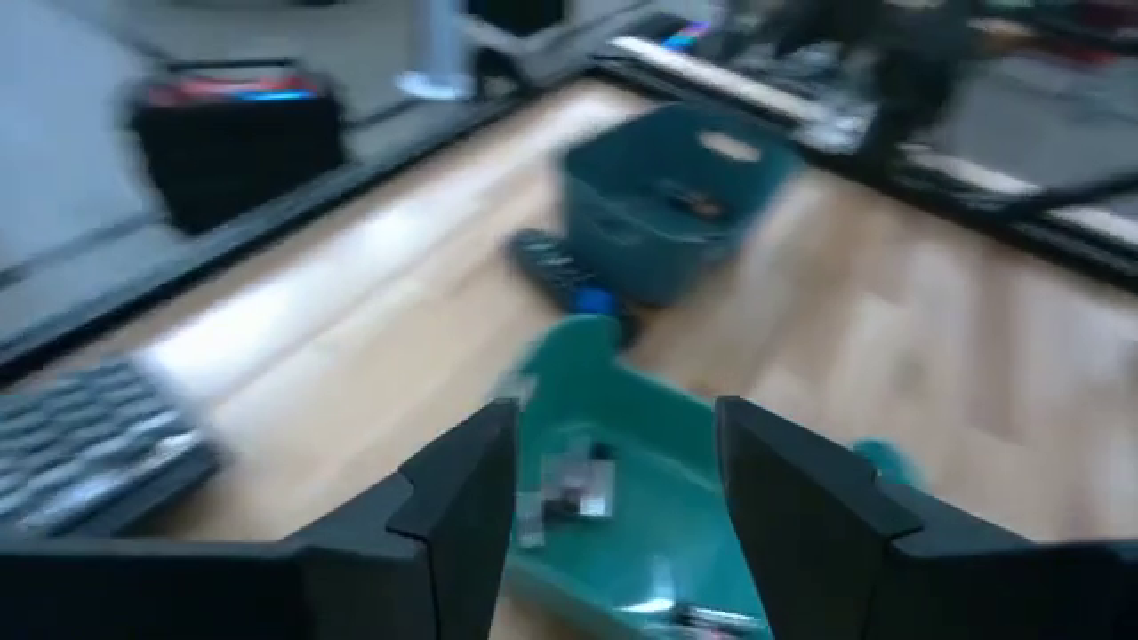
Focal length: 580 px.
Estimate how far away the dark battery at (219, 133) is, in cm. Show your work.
Real size ≈ 53.2 cm
Endpoints: (147, 168), (330, 81)
Apparent size = √((330 - 147)² + (168 - 81)²) = 203 px
Distance from the camera = focal length × real size / apparent size = 580 × 53.2 / 203 = 152.0 cm
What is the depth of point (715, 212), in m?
0.559
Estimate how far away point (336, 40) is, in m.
2.824
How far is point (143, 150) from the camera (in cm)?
147.6
